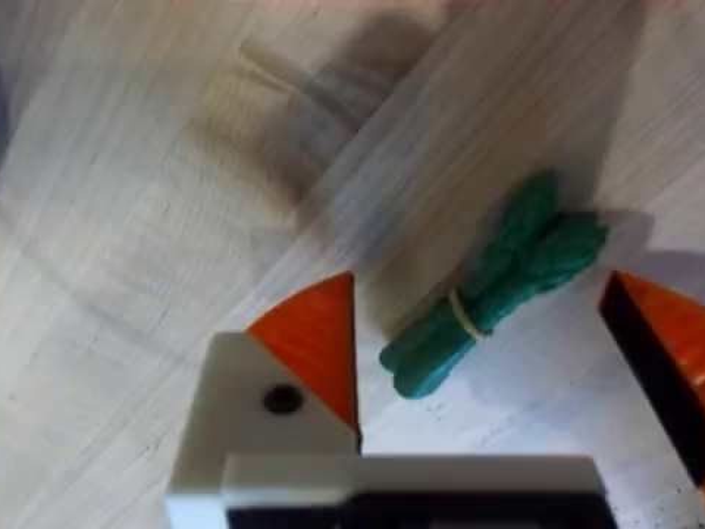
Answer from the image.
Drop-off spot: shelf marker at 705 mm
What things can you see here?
Green bundle, gripper, wooden surface
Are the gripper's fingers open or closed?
Open
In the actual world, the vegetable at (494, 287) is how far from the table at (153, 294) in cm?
13.6 centimetres.
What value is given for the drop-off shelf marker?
705 mm
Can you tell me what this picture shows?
A gripper with orange-sided fingers is held over a pale wooden surface, with a green vegetable-like bundle tied by a thin band between the fingers.
